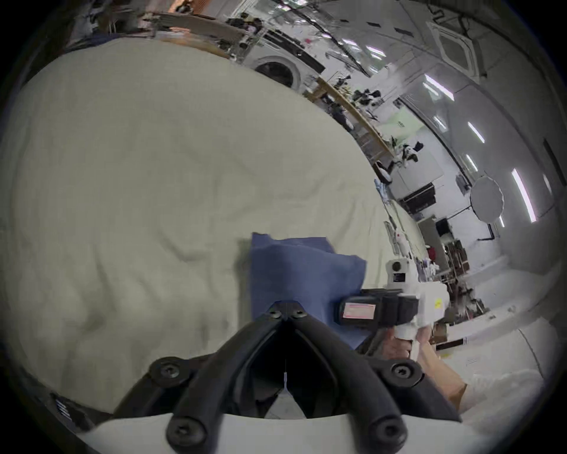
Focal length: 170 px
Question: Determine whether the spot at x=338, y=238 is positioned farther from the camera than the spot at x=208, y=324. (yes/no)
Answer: Yes

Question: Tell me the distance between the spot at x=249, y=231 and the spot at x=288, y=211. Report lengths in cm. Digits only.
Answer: 8.5

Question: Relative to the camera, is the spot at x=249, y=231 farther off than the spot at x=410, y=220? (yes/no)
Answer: No

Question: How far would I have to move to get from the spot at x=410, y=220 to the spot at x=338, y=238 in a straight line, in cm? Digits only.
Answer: 241.3

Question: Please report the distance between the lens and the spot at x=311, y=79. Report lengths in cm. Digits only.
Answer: 102.2

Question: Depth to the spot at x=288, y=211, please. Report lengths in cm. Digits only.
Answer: 26.5

